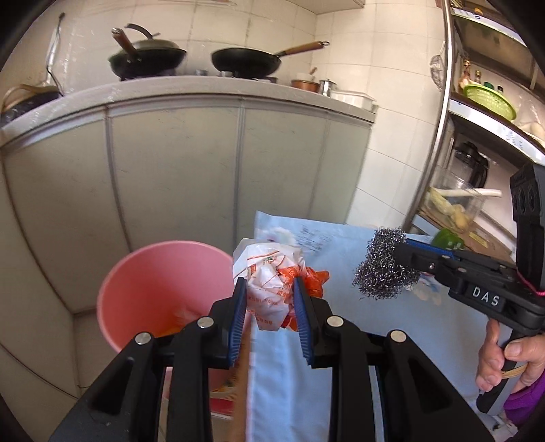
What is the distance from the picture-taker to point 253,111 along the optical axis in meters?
0.584

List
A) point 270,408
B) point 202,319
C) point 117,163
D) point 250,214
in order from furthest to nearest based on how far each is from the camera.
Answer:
point 250,214, point 117,163, point 270,408, point 202,319

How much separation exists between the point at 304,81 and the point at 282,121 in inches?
25.36

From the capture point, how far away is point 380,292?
0.176 m

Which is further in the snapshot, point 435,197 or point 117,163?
point 435,197

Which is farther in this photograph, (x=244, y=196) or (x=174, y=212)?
(x=244, y=196)

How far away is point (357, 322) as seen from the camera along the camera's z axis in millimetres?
258

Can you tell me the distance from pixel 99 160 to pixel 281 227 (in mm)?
507

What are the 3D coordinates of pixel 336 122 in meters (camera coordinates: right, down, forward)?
(0.281, -0.468, 0.798)

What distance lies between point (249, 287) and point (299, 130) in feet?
2.421

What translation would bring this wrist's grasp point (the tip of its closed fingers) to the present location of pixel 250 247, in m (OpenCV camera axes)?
(-0.014, -0.023, 0.008)

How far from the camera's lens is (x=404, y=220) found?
59.1 cm

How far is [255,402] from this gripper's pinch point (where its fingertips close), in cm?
13.8

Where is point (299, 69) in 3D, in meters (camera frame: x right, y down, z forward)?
(0.192, -1.081, 1.103)

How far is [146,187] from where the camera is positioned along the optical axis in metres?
0.522

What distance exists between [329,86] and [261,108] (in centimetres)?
68.1

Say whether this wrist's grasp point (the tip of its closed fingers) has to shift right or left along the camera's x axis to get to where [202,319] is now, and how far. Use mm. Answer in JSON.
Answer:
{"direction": "left", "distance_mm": 29}

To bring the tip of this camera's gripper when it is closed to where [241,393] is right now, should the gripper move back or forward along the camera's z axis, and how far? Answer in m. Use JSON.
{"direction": "forward", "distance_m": 0.033}

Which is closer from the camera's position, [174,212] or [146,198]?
[146,198]

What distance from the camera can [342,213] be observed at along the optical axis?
47.77 inches

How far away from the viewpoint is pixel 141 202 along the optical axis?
534mm

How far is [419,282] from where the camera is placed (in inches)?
13.25

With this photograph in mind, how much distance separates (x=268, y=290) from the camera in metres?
0.118

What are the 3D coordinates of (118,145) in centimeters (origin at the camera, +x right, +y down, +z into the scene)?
(-40.1, -22.3, 40.9)

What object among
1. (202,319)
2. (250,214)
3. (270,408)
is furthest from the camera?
(250,214)

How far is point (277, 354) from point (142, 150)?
1.845 ft

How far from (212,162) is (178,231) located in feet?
0.840
